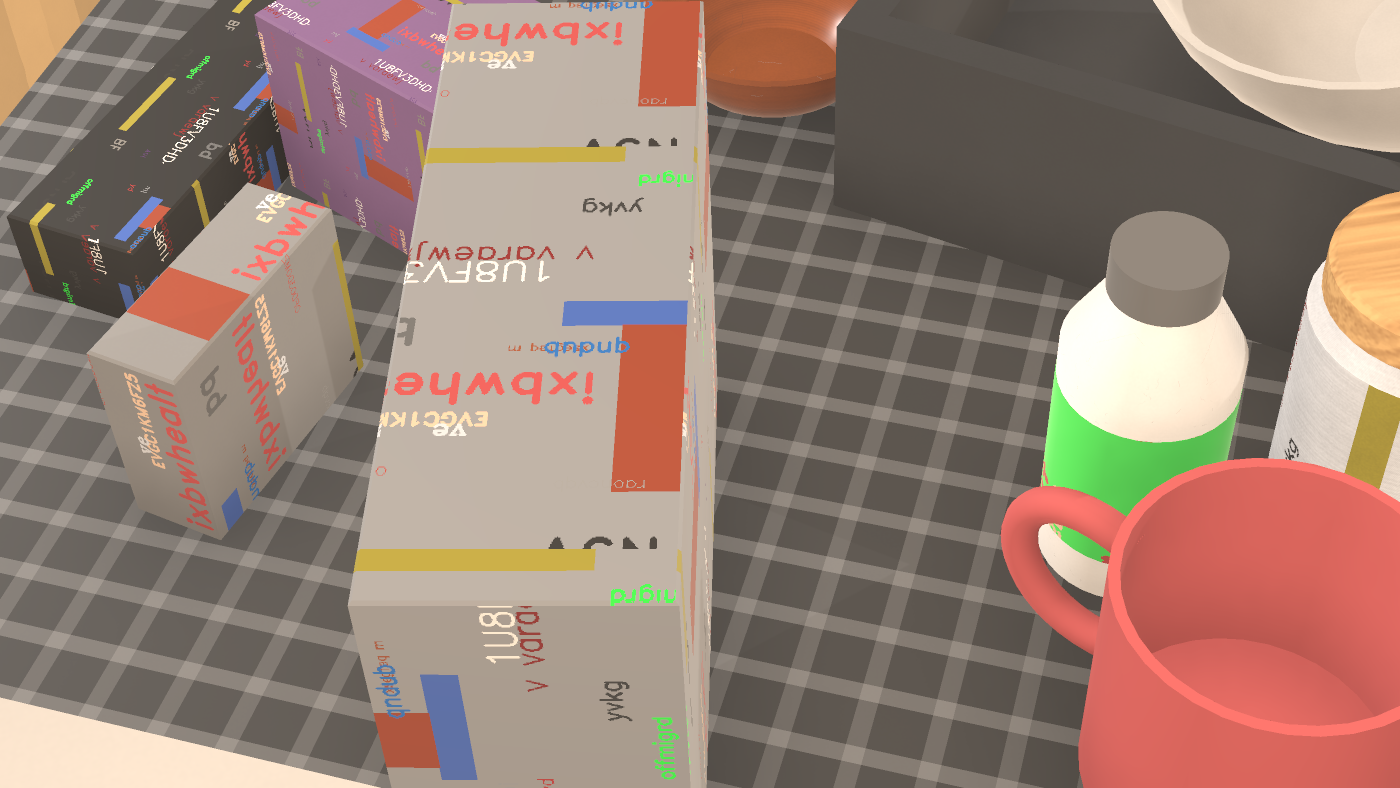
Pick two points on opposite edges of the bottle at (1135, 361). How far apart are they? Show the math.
Physical size ≈ 4.9 cm
Edge pixels: (1058, 351), (1244, 376)
Apparent size = sqrt((1244 - 1058)^2 + (376 - 351)^2) = 188 px
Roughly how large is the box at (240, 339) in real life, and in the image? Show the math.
Physical size ≈ 9.6 cm
Edge pixels: (128, 477), (334, 226)
Apparent size = sqrt((334 - 128)^2 + (477 - 226)^2) = 325 px
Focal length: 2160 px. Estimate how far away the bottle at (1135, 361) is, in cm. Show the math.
Depth = focal length * physical size / apparent size = 2160 * 4.9 / 188 = 56.3 cm
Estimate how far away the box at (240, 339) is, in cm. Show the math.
Depth = focal length * physical size / apparent size = 2160 * 9.6 / 325 = 63.8 cm
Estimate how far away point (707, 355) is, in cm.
59.4
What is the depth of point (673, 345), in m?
0.48
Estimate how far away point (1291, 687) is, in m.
0.59
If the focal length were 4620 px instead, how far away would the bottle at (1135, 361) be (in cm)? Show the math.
Depth = focal length * physical size / apparent size = 4620 * 4.9 / 188 = 120.4 cm
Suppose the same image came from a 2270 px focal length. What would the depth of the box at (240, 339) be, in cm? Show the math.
Depth = focal length * physical size / apparent size = 2270 * 9.6 / 325 = 67.1 cm
